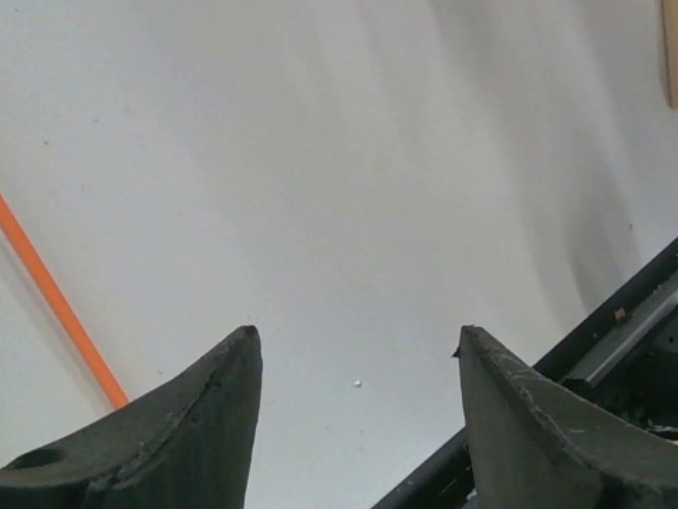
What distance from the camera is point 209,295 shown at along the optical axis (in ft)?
1.048

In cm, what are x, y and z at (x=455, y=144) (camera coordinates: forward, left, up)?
(42.5, -8.2, 7.7)

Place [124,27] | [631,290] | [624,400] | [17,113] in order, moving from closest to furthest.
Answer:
[17,113] → [124,27] → [624,400] → [631,290]

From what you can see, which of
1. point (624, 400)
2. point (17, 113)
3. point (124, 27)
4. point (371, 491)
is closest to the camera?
point (17, 113)

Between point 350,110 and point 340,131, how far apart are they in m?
0.017

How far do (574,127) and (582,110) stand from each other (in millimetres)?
21

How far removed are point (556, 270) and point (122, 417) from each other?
434 mm

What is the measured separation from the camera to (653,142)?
0.571 metres

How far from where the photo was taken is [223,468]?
0.347 ft

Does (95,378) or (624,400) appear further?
(624,400)

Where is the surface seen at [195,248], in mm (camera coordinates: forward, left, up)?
(318, 73, 3)

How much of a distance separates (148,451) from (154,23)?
0.287 m

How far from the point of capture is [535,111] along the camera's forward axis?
476 millimetres

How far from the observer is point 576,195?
1.630ft

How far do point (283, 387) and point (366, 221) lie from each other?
11.2cm

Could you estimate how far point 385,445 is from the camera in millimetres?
372

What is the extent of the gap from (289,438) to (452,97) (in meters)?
0.255

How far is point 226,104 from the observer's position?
13.16 inches

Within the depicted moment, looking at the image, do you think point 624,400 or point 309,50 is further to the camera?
point 624,400

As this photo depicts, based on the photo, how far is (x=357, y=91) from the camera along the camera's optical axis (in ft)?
1.255

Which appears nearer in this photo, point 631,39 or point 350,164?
point 350,164

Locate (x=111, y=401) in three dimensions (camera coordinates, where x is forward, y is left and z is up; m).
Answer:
(0.285, 0.105, -0.068)

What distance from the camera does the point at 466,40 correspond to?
44.1cm
